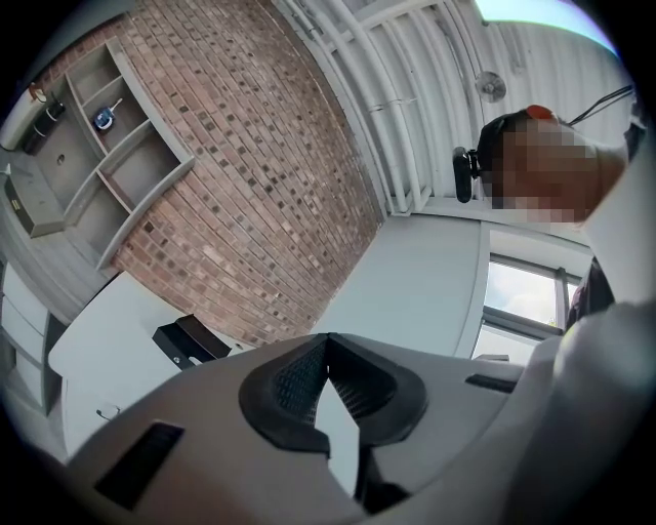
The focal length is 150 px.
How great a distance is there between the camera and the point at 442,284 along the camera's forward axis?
106.4cm

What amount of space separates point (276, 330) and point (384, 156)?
5.702 feet

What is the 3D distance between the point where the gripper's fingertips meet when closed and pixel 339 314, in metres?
1.260

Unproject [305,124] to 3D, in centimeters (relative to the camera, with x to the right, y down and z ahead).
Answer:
(-13.7, -90.2, 83.7)

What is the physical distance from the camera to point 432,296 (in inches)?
41.24

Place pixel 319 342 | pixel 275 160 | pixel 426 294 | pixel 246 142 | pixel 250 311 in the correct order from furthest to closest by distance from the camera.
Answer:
pixel 426 294
pixel 250 311
pixel 275 160
pixel 246 142
pixel 319 342

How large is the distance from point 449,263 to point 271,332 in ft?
5.066

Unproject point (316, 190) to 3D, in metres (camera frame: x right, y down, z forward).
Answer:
(-0.072, -0.485, 1.027)

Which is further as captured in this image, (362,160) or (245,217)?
(362,160)

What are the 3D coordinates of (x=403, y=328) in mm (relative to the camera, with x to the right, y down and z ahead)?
(553, 499, 998)

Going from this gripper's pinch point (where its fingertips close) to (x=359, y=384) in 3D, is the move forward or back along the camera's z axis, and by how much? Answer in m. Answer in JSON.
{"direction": "back", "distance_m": 0.036}

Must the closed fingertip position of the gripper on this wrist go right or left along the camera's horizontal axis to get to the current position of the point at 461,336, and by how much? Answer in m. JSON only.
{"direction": "right", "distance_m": 0.891}

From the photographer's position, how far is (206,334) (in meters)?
0.521

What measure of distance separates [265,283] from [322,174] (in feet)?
2.758

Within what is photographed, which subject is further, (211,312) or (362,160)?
(362,160)

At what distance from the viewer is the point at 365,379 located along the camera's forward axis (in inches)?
2.74

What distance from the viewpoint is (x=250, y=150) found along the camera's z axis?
674 millimetres

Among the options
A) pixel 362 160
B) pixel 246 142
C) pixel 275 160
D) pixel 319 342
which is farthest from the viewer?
pixel 362 160

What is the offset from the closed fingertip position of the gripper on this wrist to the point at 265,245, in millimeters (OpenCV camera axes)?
(-362, -136, 761)

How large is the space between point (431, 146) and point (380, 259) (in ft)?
4.014

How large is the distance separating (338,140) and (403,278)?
1.259 m

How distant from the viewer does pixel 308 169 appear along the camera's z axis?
0.942 metres

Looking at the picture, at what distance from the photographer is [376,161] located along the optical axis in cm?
122.0

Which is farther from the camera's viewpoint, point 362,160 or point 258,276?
point 362,160

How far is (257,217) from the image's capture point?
0.801 meters

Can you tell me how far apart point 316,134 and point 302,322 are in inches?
56.10

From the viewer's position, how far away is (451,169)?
1.178 meters
